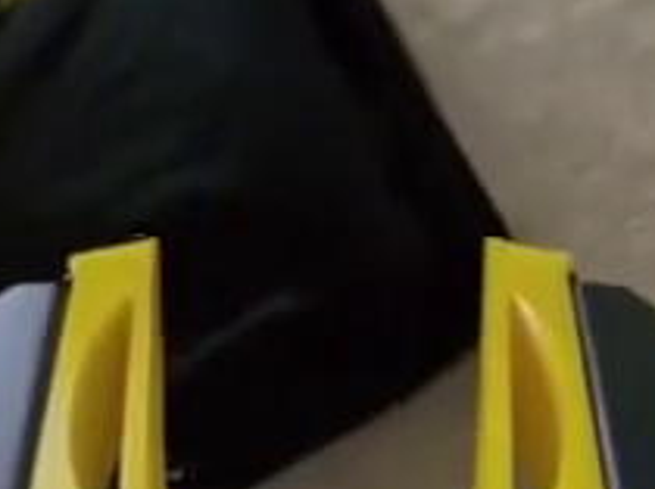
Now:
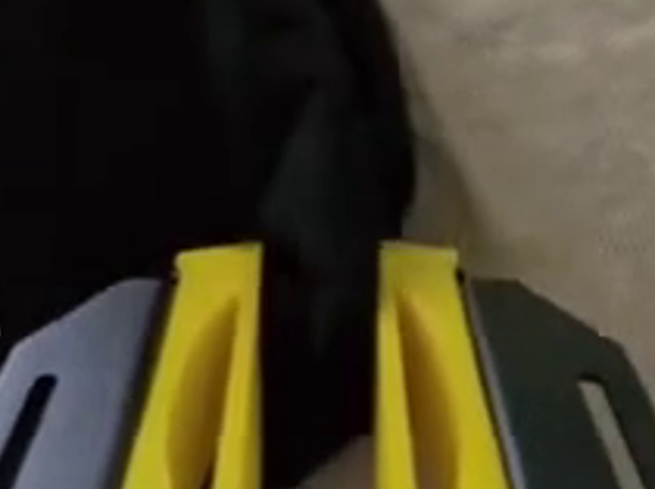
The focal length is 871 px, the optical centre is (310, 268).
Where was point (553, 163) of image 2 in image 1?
[532, 135]
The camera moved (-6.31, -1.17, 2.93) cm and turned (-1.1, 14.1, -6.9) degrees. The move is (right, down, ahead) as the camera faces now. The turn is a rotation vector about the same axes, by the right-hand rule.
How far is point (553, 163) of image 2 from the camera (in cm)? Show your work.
Same point in image 1: (532, 135)
Lens distortion: too large to triangulate
Depth by eye ~ 24.7 cm
